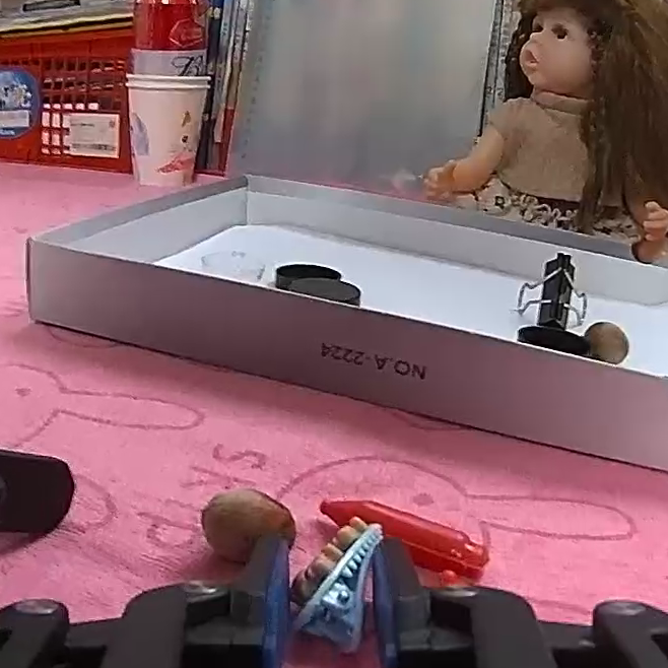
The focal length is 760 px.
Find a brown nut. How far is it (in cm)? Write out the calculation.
Pixel: (226, 515)
Endpoints: (206, 540), (282, 505)
Size in the image = sqrt((282 - 206)**2 + (540 - 505)**2) = 84 px
Physical size ~ 2.0 cm
Distance = focal length * physical size / size in the image = 760 * 2.0 / 84 = 18.1 cm
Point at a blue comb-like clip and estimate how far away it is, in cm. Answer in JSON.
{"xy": [334, 611], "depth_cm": 13.8}
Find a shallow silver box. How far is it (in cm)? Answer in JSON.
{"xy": [176, 272], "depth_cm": 27.4}
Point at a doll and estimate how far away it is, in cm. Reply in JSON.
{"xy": [599, 134], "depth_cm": 50.8}
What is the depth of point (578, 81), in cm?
50.5
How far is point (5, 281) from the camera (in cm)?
35.9
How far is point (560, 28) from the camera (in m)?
0.499
